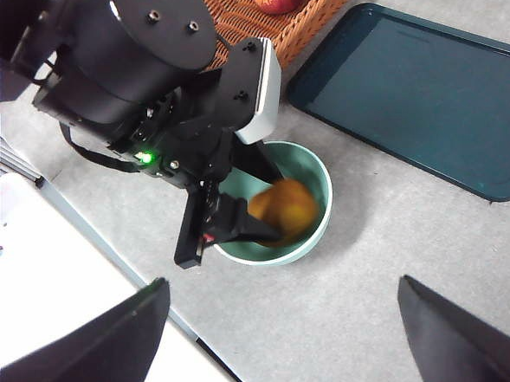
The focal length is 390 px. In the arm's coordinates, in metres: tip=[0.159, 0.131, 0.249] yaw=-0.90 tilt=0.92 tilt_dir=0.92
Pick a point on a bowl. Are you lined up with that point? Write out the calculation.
Bowl: pixel (316, 184)
Going straight down, the gripper lands at: (370, 367)
Offset right in the image: about -0.028 m
Offset up in the image: about 0.154 m
Image right, in the arm's axes = (cos(yaw), sin(yaw)) = (cos(-0.90), sin(-0.90)) = (0.622, -0.783)
Image up, in the arm's axes = (-sin(yaw), cos(yaw)) = (0.783, 0.622)
Move = offset right * image right + offset up * image up = -0.028 * (0.622, -0.783) + 0.154 * (0.783, 0.622) = (0.103, 0.118) m
New position = tip + move = (0.159, 0.131) + (0.103, 0.118) = (0.262, 0.249) m
Distance to move = sqrt(0.103^2 + 0.118^2) = 0.157 m
Lined up (within 0.02 m)? 0.157 >= 0.02, so no
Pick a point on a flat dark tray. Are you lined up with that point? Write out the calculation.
Flat dark tray: pixel (424, 96)
Going straight down, the gripper lands at: (370, 367)
Offset right in the image: about 0.083 m
Offset up in the image: about 0.253 m
Image right, in the arm's axes = (cos(yaw), sin(yaw)) = (cos(-0.90), sin(-0.90)) = (0.622, -0.783)
Image up, in the arm's axes = (-sin(yaw), cos(yaw)) = (0.783, 0.622)
Move = offset right * image right + offset up * image up = 0.083 * (0.622, -0.783) + 0.253 * (0.783, 0.622) = (0.250, 0.092) m
New position = tip + move = (0.159, 0.131) + (0.250, 0.092) = (0.409, 0.223) m
Distance to move = sqrt(0.250^2 + 0.092^2) = 0.266 m
Lined up (within 0.02 m)? 0.266 >= 0.02, so no
